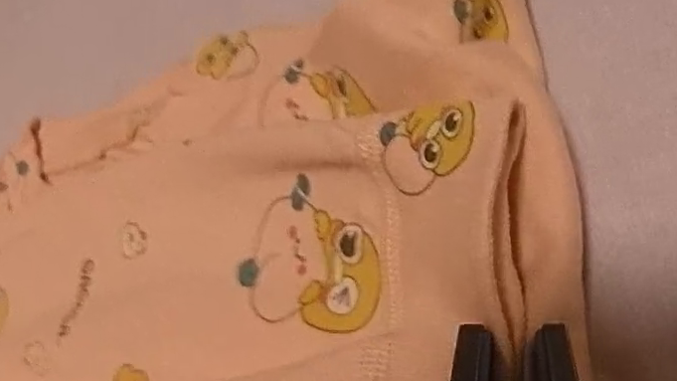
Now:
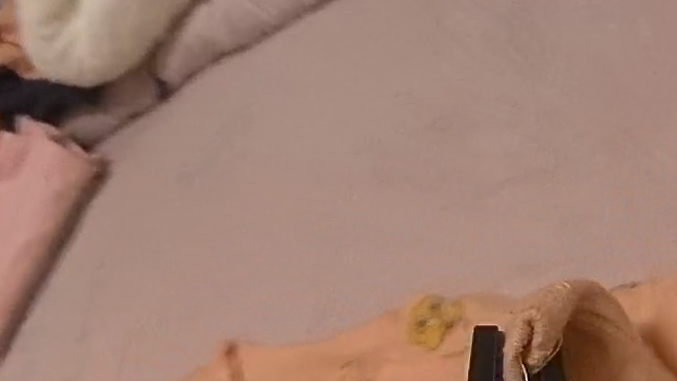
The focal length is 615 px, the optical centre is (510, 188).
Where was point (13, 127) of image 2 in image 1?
out of view
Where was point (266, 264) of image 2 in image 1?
[77, 53]
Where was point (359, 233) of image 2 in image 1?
[164, 7]
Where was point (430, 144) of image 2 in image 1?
out of view
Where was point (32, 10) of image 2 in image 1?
out of view
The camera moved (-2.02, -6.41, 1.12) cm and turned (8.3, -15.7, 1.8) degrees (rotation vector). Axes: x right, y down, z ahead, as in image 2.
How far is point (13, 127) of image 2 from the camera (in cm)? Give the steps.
Match in image 1: out of view, so can't triangulate
Depth by eye ≈ 55.3 cm
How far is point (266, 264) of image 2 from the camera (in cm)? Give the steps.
Match in image 1: (77, 53)
Lens distortion: too large to triangulate
Depth by eye ≈ 31.2 cm
